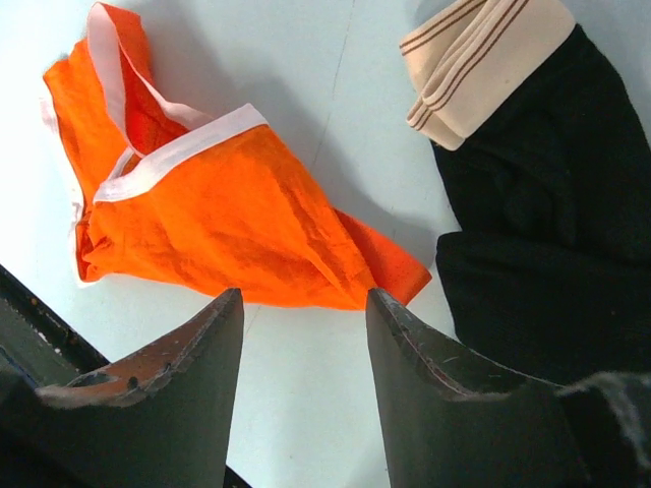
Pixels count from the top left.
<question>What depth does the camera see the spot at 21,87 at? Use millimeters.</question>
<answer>405 millimeters.</answer>
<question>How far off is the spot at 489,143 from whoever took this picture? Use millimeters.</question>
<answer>218 millimeters.</answer>
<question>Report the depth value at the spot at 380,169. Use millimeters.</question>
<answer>269 millimeters.</answer>
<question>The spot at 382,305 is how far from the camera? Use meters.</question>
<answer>0.123 meters.</answer>
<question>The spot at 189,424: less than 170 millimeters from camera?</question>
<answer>Yes.</answer>
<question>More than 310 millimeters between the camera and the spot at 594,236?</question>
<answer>No.</answer>
